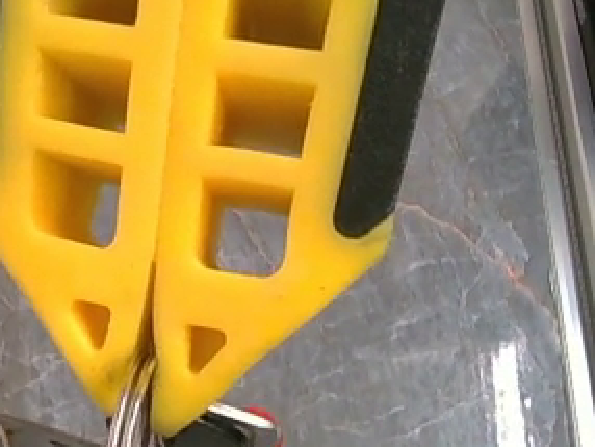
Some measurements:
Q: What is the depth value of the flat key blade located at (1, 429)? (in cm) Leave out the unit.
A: 27.0
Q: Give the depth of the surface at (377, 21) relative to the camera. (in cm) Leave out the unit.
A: 8.4
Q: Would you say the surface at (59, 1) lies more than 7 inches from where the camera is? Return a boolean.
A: false
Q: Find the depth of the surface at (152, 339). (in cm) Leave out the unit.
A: 9.7
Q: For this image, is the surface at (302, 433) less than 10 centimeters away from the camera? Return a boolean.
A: false
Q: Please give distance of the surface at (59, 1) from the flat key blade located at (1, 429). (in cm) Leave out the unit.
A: 21.8
